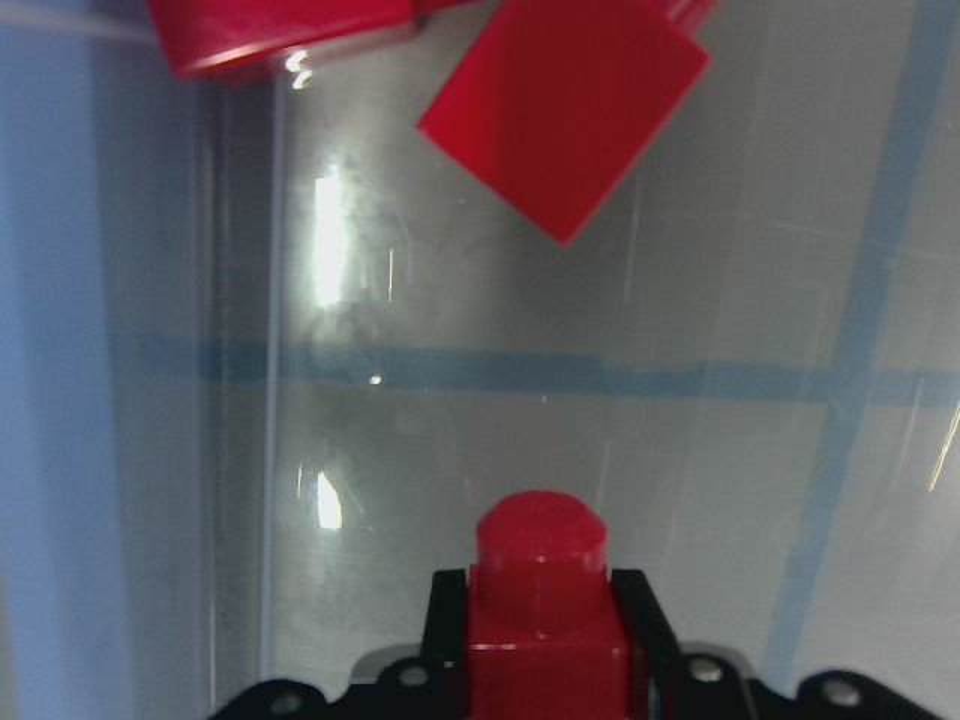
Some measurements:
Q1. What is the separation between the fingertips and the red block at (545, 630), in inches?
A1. 1.2 in.

